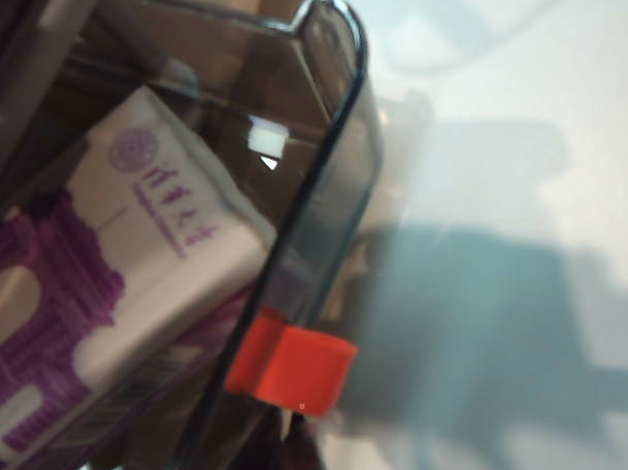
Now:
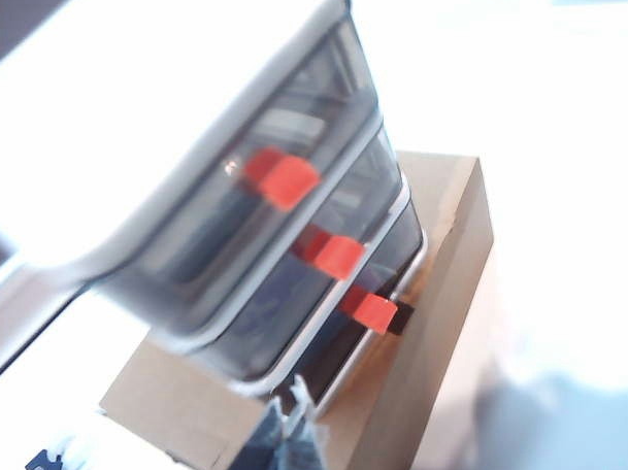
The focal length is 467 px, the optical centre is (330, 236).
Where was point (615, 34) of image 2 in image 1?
out of view
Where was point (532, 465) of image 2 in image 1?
[420, 396]
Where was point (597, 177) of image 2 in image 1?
out of view
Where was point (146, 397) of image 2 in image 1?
out of view
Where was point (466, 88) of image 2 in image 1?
out of view
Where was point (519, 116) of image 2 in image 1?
out of view
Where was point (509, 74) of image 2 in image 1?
out of view
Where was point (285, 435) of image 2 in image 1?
on the gripper
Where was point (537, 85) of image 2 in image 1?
out of view
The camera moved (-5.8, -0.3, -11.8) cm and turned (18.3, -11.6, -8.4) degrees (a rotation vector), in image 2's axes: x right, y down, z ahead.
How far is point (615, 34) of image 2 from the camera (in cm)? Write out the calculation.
In image 1: out of view, so can't triangulate
Estimated depth ≈ 43.4 cm
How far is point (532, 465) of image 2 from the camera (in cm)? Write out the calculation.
In image 1: (420, 396)
Lens distortion: small
With the camera's turn undone = (420, 396) rotated by (-18.3, 11.6, 8.4) degrees = (509, 633)
Shift in y = 633 - 465 = 168 px
Pixels from centre = 633 - 236 = 397 px
Depth = (focal length * move down - pixels from centre * move ahead) / shift = (467 * (-0.3) - 397 * (-11.8)) / 168 = (-140.1 - (-4684.6)) / 168 = 4544.5 / 168 = 27.1 cm
